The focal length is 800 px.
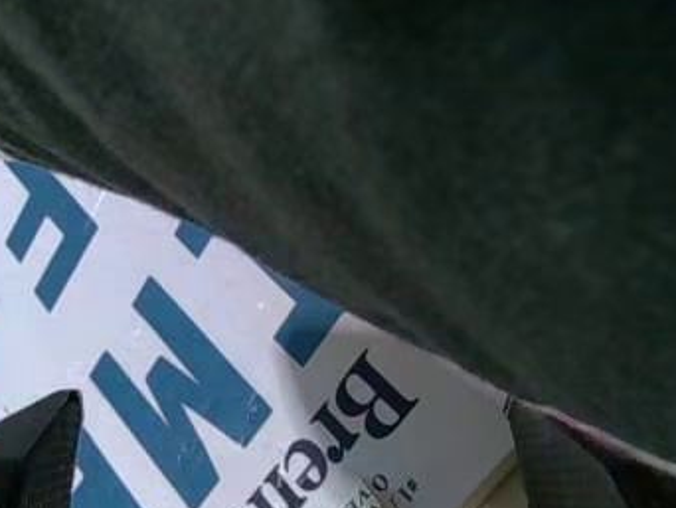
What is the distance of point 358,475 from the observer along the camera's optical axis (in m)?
0.128

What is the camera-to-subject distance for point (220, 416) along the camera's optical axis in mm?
138

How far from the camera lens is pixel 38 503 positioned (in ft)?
0.273

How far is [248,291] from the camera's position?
138 mm

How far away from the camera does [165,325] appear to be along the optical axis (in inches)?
5.76

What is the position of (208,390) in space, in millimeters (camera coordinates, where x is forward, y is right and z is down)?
(140, -23, 24)

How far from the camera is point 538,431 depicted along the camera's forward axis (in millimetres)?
98

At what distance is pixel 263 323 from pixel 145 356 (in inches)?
1.09

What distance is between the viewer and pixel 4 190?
6.82 inches

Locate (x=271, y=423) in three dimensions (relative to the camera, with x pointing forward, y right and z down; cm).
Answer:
(13.3, -1.1, 2.9)

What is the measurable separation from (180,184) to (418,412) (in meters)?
0.067

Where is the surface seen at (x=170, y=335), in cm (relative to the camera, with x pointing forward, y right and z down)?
(14.5, -3.1, 1.5)

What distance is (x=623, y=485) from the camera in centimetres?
8.1

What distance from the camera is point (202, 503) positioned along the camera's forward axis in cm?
13.8
